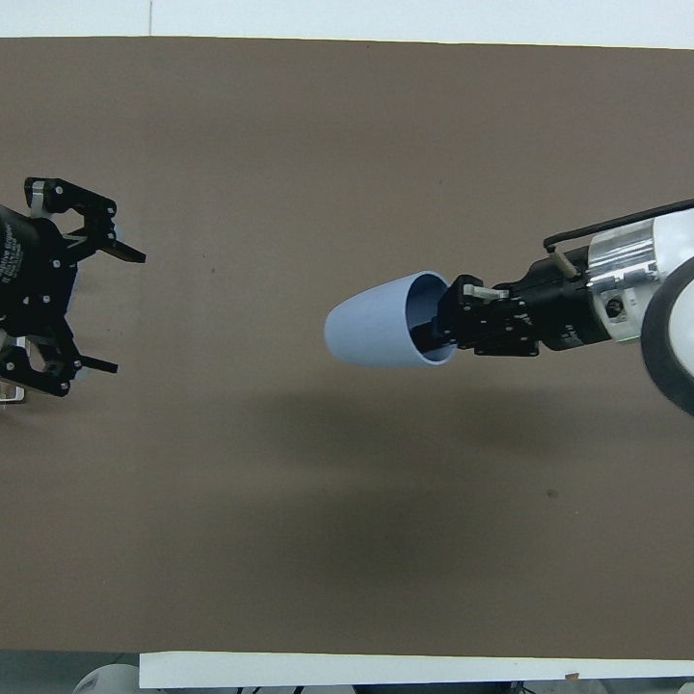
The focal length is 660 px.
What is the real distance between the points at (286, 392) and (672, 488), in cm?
50.9
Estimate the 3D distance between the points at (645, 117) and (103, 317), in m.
0.761
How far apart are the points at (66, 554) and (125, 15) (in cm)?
71.1
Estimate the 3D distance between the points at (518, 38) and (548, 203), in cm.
23.1
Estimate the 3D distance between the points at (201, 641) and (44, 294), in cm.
54.9
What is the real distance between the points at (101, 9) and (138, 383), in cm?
51.1
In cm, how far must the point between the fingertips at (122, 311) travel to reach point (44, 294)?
9.4
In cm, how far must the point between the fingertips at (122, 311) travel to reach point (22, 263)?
13.4
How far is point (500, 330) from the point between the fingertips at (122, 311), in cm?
30.8
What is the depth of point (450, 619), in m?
0.821
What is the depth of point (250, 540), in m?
0.835
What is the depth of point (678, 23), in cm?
89.0
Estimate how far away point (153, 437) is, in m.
0.838
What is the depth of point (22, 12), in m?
0.892
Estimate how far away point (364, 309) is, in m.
0.539
